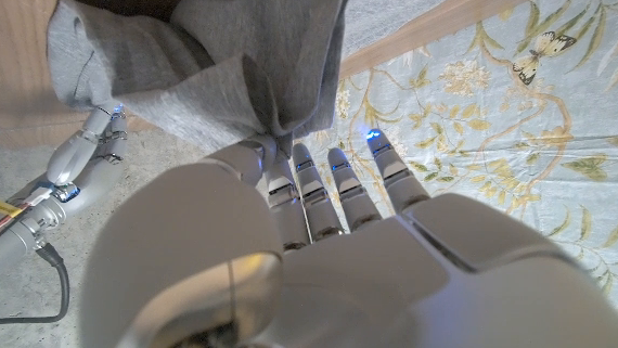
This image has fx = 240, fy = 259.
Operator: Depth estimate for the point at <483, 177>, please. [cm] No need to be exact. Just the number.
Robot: 56
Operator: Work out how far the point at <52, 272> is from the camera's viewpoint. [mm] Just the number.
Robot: 571
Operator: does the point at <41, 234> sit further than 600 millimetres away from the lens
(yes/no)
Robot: no
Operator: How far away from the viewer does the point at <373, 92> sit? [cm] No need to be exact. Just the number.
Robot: 69
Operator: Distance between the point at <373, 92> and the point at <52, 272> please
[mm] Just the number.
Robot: 920
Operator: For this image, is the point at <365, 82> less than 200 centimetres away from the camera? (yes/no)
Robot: yes
